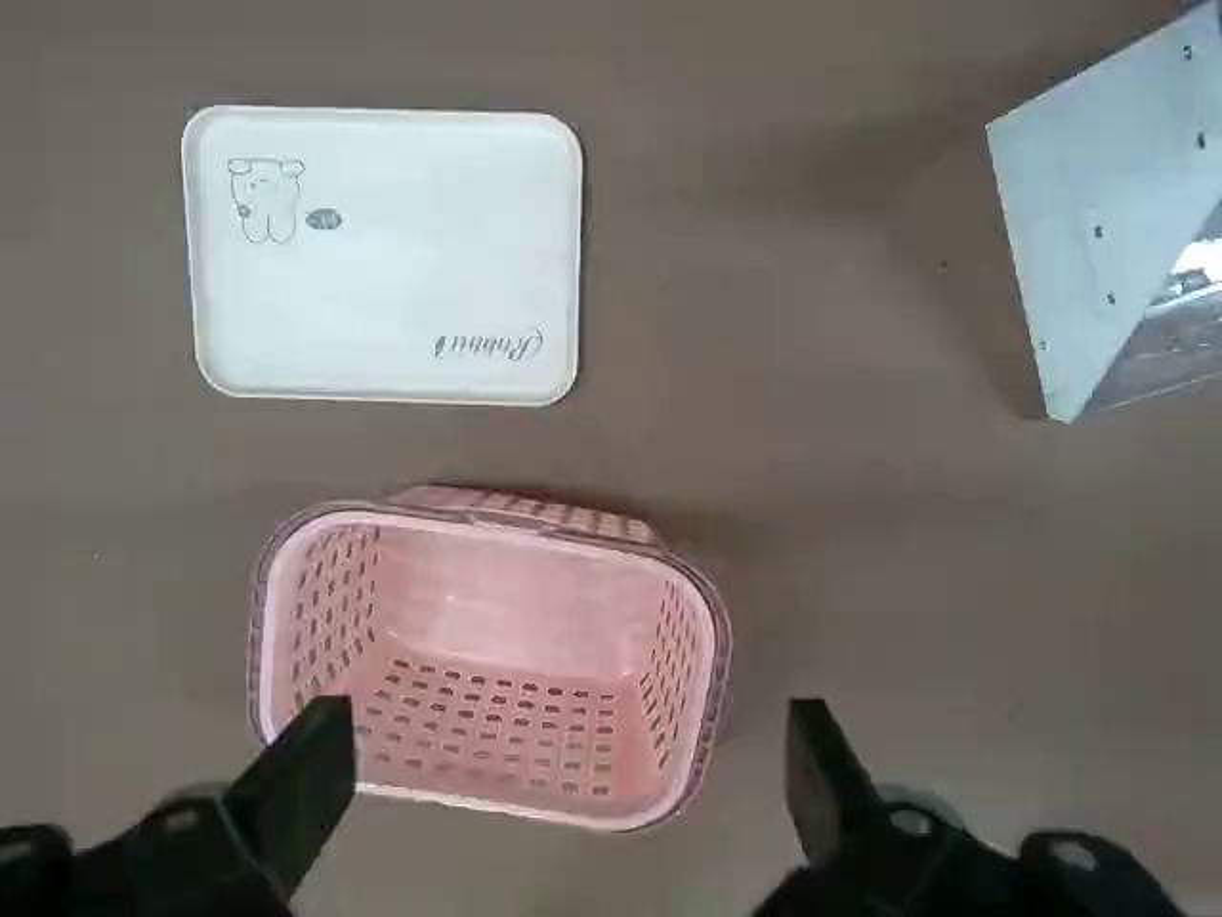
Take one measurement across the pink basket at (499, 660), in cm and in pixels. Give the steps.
True span ≈ 29.9 cm
Opposite edges: (253, 614), (724, 688)
Span in pixels = √((724 − 253)² + (688 − 614)²) = 477 px
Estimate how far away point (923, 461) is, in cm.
61.1
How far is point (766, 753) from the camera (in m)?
0.662
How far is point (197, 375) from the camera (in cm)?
60.6
